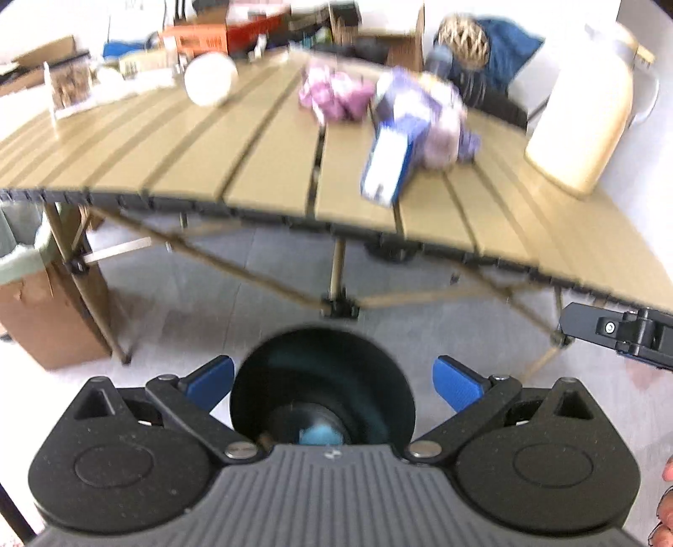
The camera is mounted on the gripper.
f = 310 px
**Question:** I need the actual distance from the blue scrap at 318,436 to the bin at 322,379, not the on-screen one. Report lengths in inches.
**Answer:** 5.3 inches

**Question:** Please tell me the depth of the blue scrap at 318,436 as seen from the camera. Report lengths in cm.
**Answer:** 54.5 centimetres

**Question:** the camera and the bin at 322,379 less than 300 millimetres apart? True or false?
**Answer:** False

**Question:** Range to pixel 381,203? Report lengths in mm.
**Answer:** 220 millimetres

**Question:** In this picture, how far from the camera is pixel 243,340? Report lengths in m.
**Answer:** 0.681 metres

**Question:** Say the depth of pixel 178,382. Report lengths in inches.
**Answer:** 3.6 inches

